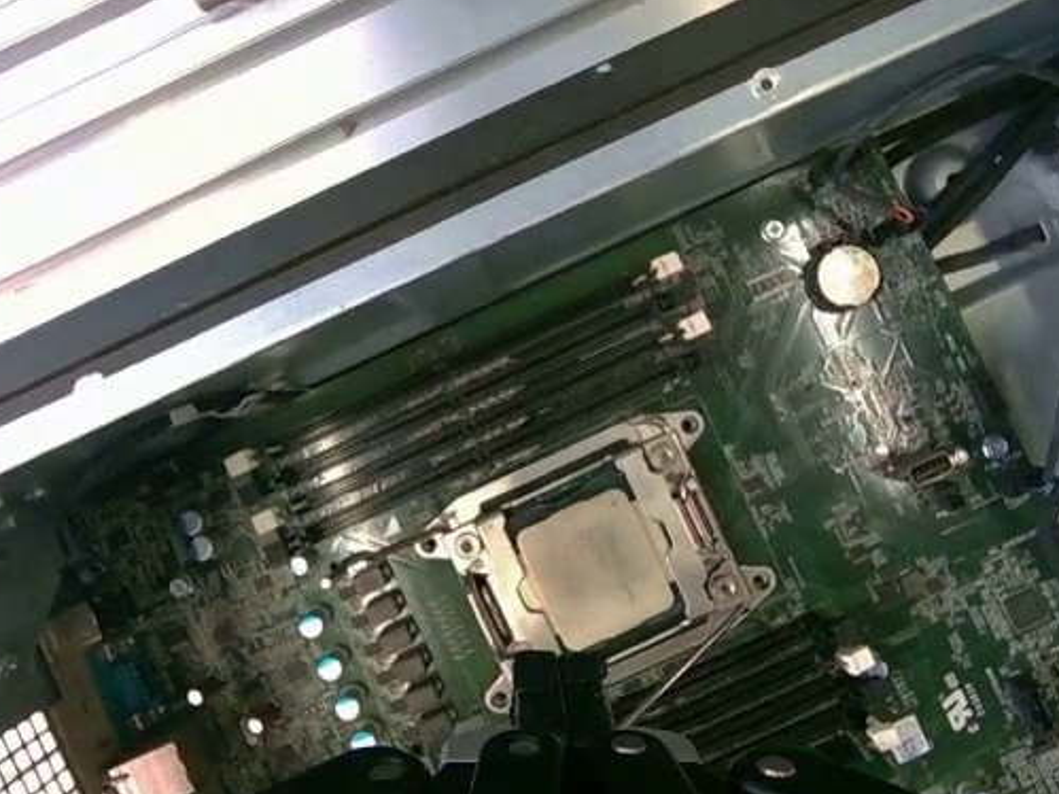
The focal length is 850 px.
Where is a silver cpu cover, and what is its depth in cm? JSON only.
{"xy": [591, 548], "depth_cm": 26.8}
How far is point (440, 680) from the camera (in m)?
0.276
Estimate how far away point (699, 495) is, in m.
0.270
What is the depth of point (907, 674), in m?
0.272
